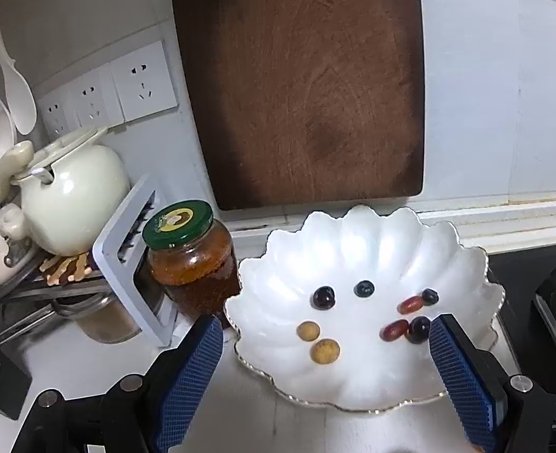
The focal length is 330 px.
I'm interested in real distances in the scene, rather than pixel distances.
* **point x=358, y=141 to point x=217, y=387 straight line:** 31.8 cm
* **range to point x=59, y=350:** 40.4 cm
* **closer: point x=428, y=369 or point x=222, y=272:** point x=428, y=369
* **true distance point x=222, y=272 to point x=428, y=369:** 23.6 cm
* **deeper of point x=476, y=42 and point x=533, y=356:** point x=476, y=42
* **point x=358, y=141 z-depth:** 35.3 cm
* **depth of point x=217, y=387:** 32.1 cm
